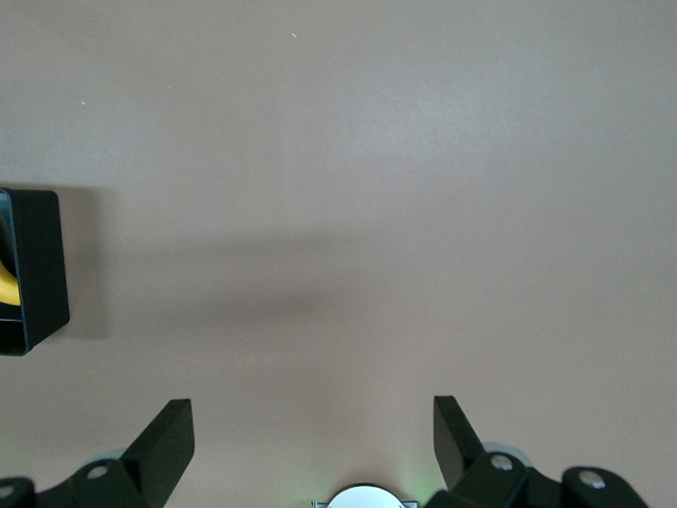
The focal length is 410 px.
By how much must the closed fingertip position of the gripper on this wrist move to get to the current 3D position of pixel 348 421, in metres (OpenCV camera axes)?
(0.024, 0.228, 0.543)

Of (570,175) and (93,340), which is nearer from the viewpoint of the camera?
(570,175)

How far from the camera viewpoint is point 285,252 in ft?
2.123

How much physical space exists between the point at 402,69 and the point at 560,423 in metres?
0.626

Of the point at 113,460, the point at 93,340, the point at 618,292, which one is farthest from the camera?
the point at 93,340

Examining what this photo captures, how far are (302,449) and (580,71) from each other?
0.742m

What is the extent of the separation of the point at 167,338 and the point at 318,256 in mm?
298

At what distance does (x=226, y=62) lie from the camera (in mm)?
590

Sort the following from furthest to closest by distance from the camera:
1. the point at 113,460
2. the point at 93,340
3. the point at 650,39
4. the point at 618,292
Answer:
the point at 93,340 → the point at 618,292 → the point at 650,39 → the point at 113,460

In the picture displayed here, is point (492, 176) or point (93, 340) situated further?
point (93, 340)

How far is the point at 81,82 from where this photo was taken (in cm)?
60.7

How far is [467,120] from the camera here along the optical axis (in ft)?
1.932

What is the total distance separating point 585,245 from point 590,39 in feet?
0.947

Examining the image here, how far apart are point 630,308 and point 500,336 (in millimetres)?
204

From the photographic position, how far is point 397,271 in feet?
2.111

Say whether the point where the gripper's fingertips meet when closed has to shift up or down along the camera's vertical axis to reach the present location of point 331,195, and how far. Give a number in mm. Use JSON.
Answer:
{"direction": "up", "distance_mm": 151}

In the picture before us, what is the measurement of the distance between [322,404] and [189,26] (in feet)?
2.048

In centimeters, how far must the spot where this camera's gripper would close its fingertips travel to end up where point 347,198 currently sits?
48.2

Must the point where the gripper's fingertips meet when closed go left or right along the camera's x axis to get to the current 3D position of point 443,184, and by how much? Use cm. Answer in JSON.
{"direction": "right", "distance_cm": 16.4}

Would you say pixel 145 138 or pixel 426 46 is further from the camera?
pixel 145 138

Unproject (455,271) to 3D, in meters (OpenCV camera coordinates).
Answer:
(0.178, 0.025, 0.638)

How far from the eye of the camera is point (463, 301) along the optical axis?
648mm

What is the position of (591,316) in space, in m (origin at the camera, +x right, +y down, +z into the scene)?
(0.396, 0.097, 0.642)

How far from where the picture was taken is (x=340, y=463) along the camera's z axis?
2.382 ft

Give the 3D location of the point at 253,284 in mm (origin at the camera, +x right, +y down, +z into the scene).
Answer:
(-142, 46, 662)

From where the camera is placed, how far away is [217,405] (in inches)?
28.13

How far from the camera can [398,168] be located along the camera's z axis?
0.609 metres
